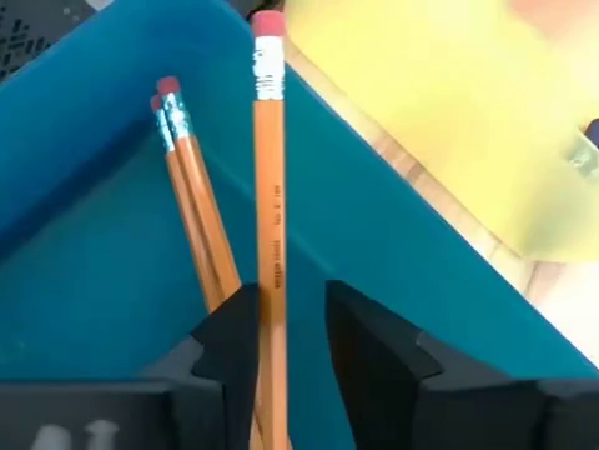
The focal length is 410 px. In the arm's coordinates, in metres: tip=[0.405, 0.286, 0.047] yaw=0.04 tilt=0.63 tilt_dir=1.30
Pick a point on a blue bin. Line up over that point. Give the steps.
Blue bin: pixel (38, 250)
Spot straight below the gripper: (254, 309)
Error right in the picture ≈ -0.077 m
Error up in the picture ≈ 0.019 m
Picture right, in the arm's axes = (cos(yaw), sin(yaw)) = (cos(0.04), sin(0.04)) = (0.999, 0.040)
Picture up, in the arm's axes = (-sin(yaw), cos(yaw)) = (-0.040, 0.999)
Move = error right · picture right + error up · picture up = -0.077 · (0.999, 0.040) + 0.019 · (-0.040, 0.999) = (-0.078, 0.016) m
Target = tip + move = (0.405, 0.286) + (-0.078, 0.016) = (0.327, 0.302) m
Length of the move = √((-0.078)² + 0.016²) = 0.080 m
Lined up before the move (within 0.02 m)? 0.080 ≥ 0.02, so no
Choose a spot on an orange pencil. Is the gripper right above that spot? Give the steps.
Orange pencil: pixel (268, 175)
Spot straight below the gripper: (254, 309)
Error right in the picture ≈ -0.011 m, after correcting for the viewing angle (in raw pixels, the point is right of the landing spot)
Error up in the picture ≈ 0.026 m
Picture right, in the arm's axes = (cos(yaw), sin(yaw)) = (cos(0.04), sin(0.04)) = (0.999, 0.040)
Picture up, in the arm's axes = (-sin(yaw), cos(yaw)) = (-0.040, 0.999)
Move = error right · picture right + error up · picture up = -0.011 · (0.999, 0.040) + 0.026 · (-0.040, 0.999) = (-0.012, 0.026) m
Target = tip + move = (0.405, 0.286) + (-0.012, 0.026) = (0.393, 0.312) m
Length of the move = √((-0.012)² + 0.026²) = 0.029 m
Lined up (within 0.02 m)? 0.029 ≥ 0.02, so no
